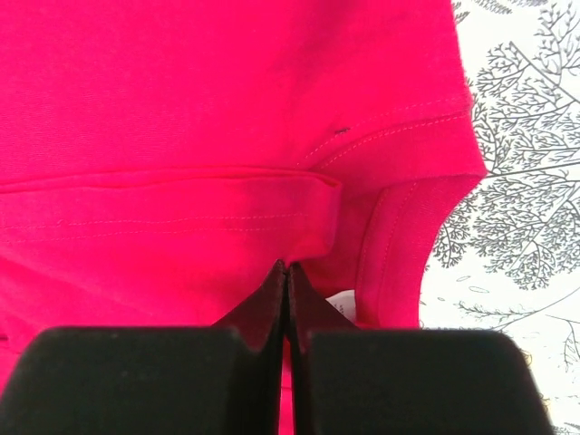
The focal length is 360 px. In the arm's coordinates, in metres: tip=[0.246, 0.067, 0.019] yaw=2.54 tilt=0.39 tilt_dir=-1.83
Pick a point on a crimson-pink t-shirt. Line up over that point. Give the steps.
Crimson-pink t-shirt: at (190, 144)
Going straight down, the gripper lands at: (289, 256)
Error right in the picture ≈ -0.038 m
Error up in the picture ≈ 0.049 m
Picture right, in the arm's axes = (cos(yaw), sin(yaw)) = (cos(2.54), sin(2.54)) = (-0.824, 0.566)
Picture up, in the arm's axes = (-sin(yaw), cos(yaw)) = (-0.566, -0.824)
Move = error right × picture right + error up × picture up = -0.038 × (-0.824, 0.566) + 0.049 × (-0.566, -0.824) = (0.004, -0.062) m
Target = tip + move = (0.246, 0.067) + (0.004, -0.062) = (0.250, 0.005) m
Length of the move = √(0.004² + (-0.062)²) = 0.062 m
Lined up already (within 0.02 m)? 0.062 ≥ 0.02, so no
